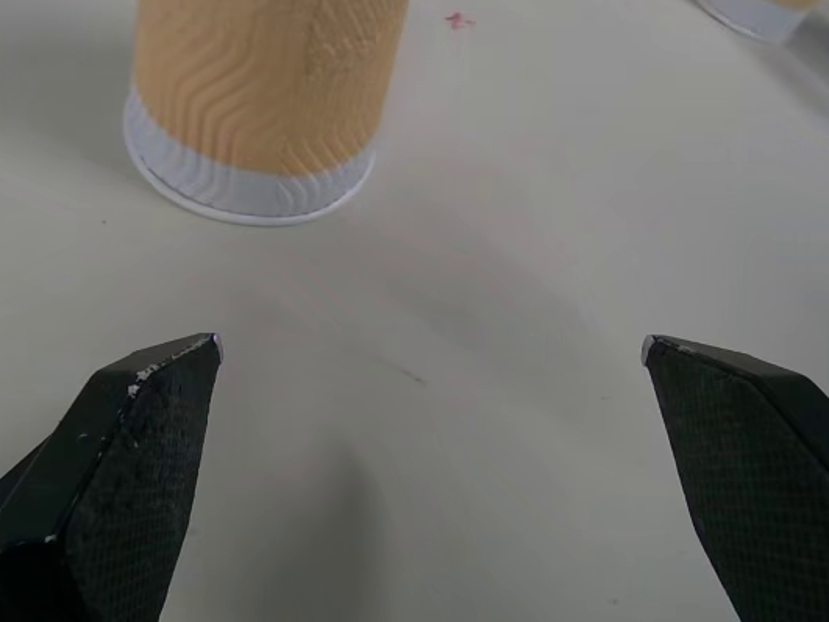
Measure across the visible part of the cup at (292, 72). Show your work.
Real span ≈ 6.2 cm
Opposite edges: (135, 52), (386, 85)
Span in pixels = √((386 - 135)² + (85 - 52)²) = 253 px
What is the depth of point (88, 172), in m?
0.17
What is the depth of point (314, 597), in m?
0.13
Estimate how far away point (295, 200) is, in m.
0.17
